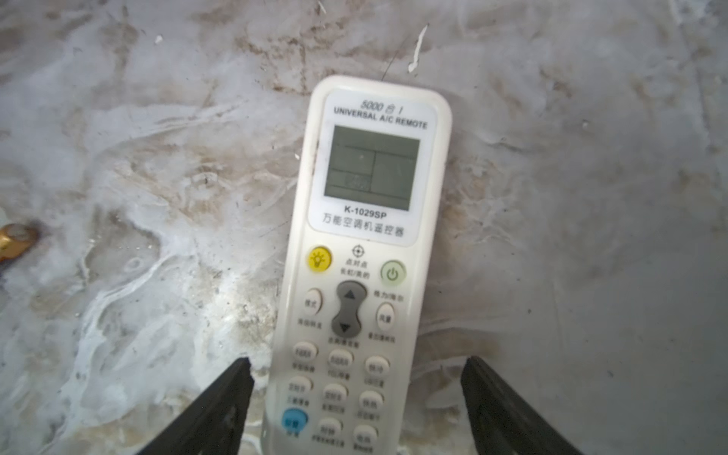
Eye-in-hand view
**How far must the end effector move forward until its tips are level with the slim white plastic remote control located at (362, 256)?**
14 mm

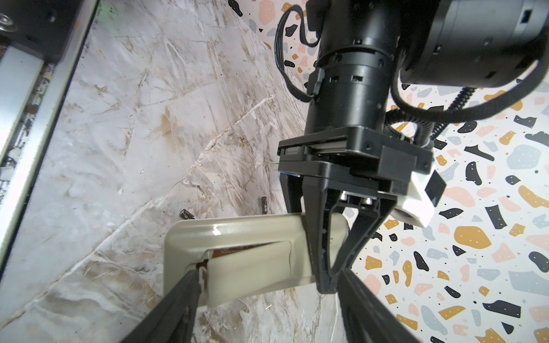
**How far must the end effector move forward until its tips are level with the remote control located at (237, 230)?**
26 mm

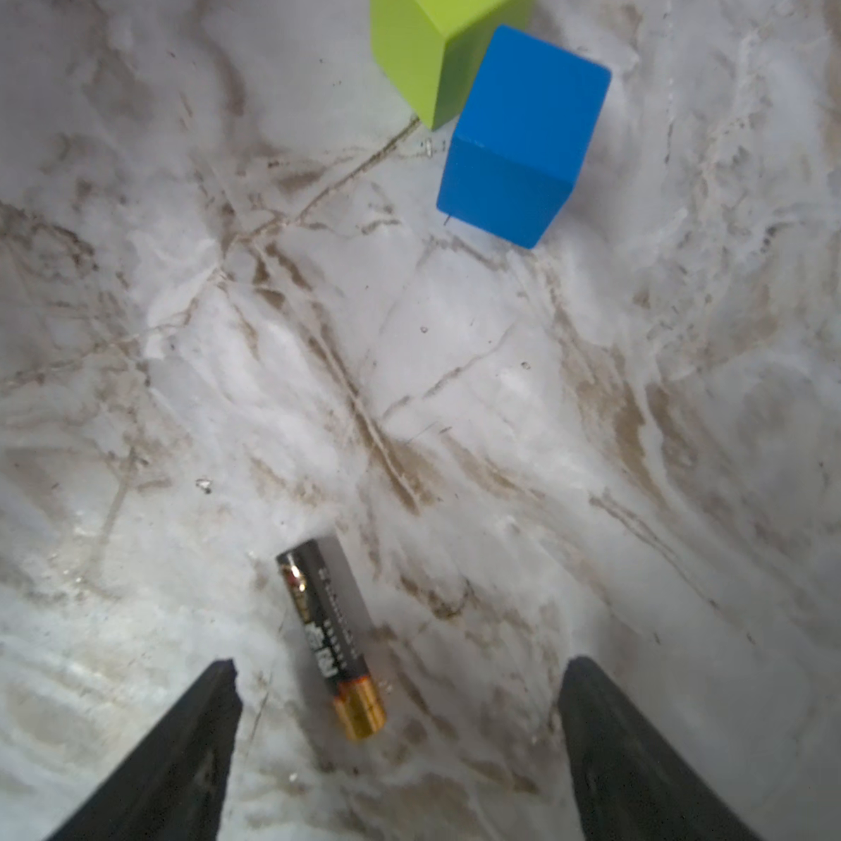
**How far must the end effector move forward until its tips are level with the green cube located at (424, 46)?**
82 mm

